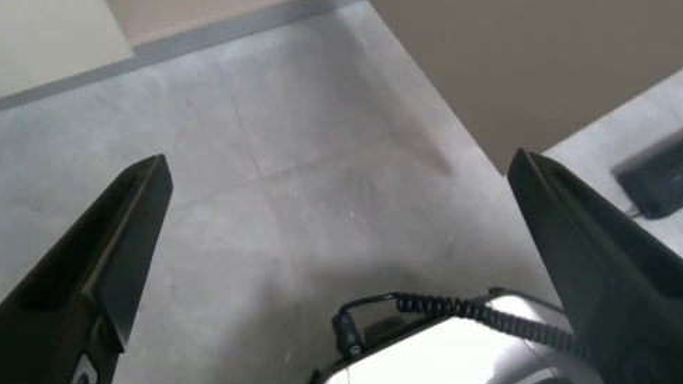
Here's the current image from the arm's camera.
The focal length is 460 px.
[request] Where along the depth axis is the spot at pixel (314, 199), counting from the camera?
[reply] 77.9 cm
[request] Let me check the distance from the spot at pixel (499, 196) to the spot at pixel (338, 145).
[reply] 29.7 cm
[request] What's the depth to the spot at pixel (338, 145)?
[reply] 80.3 cm
